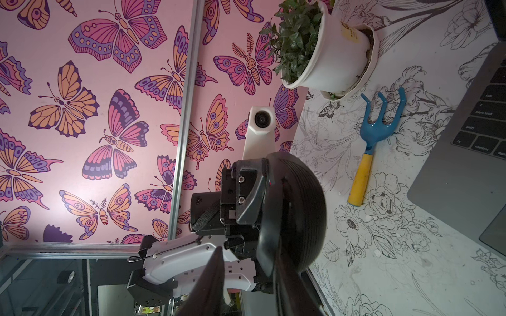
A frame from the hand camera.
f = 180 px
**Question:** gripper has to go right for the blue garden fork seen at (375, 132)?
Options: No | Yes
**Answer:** Yes

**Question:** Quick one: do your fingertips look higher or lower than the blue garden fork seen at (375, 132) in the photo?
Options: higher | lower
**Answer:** lower

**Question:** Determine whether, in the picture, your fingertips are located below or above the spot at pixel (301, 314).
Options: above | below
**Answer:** above

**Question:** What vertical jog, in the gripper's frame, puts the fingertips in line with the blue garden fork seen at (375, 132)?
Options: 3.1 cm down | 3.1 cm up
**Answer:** 3.1 cm down

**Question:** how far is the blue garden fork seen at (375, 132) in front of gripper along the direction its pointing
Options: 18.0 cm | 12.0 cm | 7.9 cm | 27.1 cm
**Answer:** 27.1 cm

